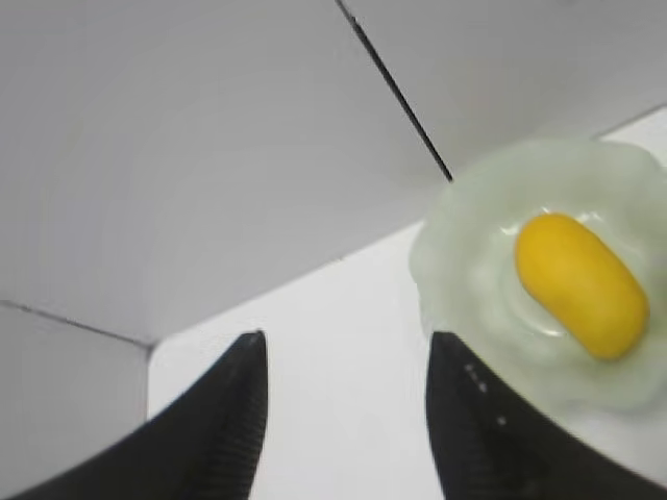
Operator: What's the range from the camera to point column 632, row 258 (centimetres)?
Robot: About 39.3 centimetres
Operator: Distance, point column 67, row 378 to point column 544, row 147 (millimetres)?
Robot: About 470 millimetres
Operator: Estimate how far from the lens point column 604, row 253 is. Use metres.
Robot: About 0.361 metres
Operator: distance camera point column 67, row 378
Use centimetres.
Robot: About 48.1 centimetres
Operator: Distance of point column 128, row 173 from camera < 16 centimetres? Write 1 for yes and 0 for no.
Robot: 0
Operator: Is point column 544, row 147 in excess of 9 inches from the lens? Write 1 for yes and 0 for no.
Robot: 1
